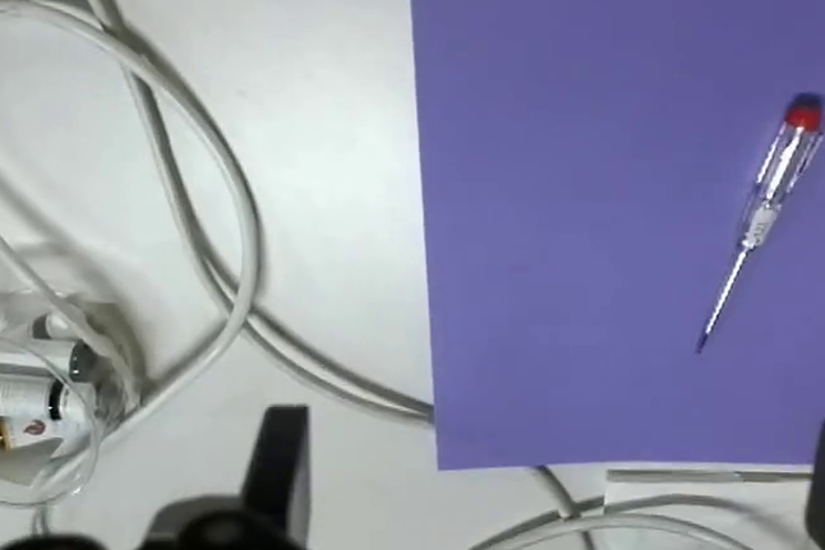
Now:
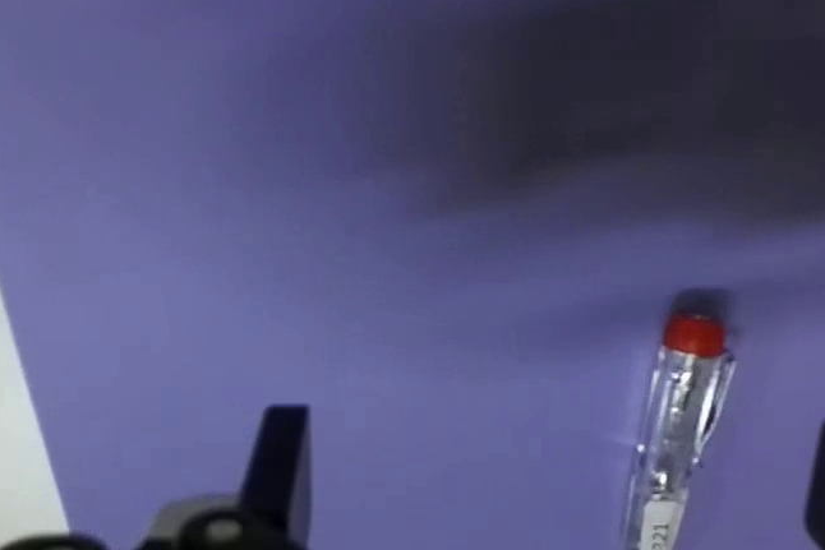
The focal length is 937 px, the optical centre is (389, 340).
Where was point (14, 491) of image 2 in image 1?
[397, 176]
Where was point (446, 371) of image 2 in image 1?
[657, 123]
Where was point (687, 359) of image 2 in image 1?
[796, 130]
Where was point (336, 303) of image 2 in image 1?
[604, 76]
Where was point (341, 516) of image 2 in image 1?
[579, 200]
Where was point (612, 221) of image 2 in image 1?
[771, 46]
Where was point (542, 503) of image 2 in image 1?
[695, 205]
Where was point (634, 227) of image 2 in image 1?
[782, 51]
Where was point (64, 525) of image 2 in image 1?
[419, 188]
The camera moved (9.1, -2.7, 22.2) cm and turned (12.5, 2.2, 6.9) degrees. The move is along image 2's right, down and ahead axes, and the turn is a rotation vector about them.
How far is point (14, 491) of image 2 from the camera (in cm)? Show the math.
Match in image 1: (397, 176)
Lens distortion: small
Without the rotation = (397, 176) rotated by (-12.5, -2.2, -6.9) degrees = (354, 384)
Disparity in x = 354 − 14 = 340 px
Pixels from centre = 354 − 389 = -35 px
Depth = (focal length × move right − pixels from centre × move ahead) / disparity = (937 × 9.1 − (-35) × 22.2) / 340 = (8526.7 − (-777)) / 340 = 9303.7 / 340 = 27.4 cm
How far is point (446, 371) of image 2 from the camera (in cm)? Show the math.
Match in image 1: (657, 123)
Lens distortion: small
Without the rotation = (657, 123) rotated by (-12.5, -2.2, -6.9) degrees = (597, 305)
Disparity in x = 597 − 446 = 151 px
Pixels from centre = 597 − 389 = 208 px
Depth = (focal length × move right − pixels from centre × move ahead) / disparity = (937 × 9.1 − 208 × 22.2) / 151 = (8526.7 − 4617.6) / 151 = 3909.1 / 151 = 25.9 cm
